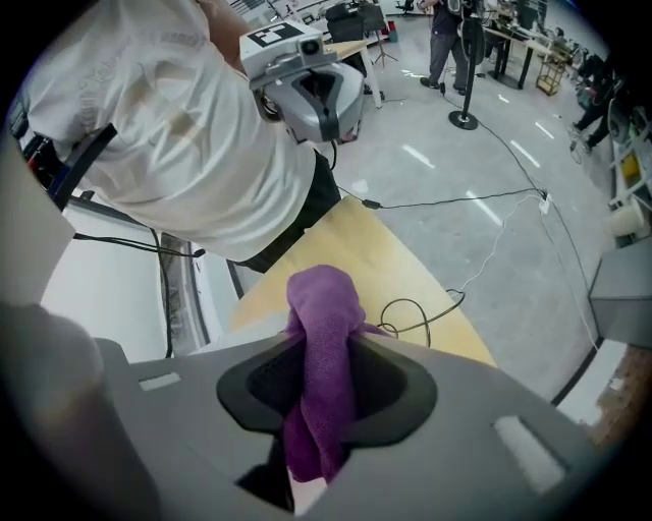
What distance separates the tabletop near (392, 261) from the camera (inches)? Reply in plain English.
The distance between the lens and the tabletop near (392, 261) is 13.3 in.
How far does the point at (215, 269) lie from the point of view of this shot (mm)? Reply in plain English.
The z-distance from the camera to the point at (215, 269) is 1524 mm.
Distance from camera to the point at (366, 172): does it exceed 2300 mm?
nope
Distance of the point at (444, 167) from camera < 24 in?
nope
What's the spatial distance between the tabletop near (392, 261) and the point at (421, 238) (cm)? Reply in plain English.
The 3D distance between the tabletop near (392, 261) and the point at (421, 238) comes to 78.7 cm.
